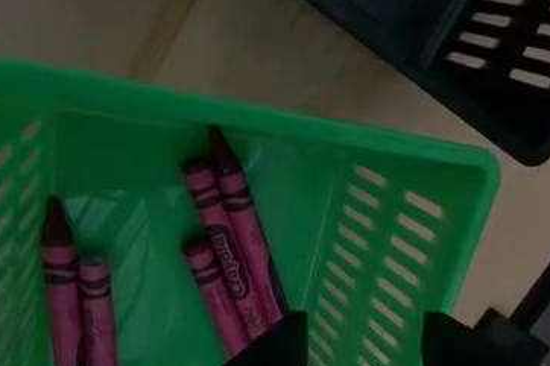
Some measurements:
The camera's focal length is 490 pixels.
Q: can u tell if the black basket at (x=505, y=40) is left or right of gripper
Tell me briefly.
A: Right, judging by the image.
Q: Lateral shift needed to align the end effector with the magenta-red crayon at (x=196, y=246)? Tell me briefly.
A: Estimate: 4.9 cm left.
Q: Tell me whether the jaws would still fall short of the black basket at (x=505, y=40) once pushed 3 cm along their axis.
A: yes
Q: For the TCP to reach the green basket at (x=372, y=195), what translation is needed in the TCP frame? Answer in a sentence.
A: You'd move 0.5 cm right, 1.9 cm up and 5.5 cm forward.
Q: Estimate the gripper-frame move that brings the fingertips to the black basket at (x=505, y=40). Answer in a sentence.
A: The fingertips will meet the black basket at (x=505, y=40) after a gripper-frame move of 4.3 cm right, 6.4 cm up and 5.9 cm forward.
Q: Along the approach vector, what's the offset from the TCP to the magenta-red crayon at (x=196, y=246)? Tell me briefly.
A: 4.5 cm or so.
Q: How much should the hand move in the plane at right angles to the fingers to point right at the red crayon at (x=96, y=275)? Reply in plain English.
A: Needs 7.4 cm left and 0.1 cm up to point at the red crayon at (x=96, y=275).
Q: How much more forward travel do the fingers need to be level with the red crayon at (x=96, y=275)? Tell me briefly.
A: 3.1 cm forward.
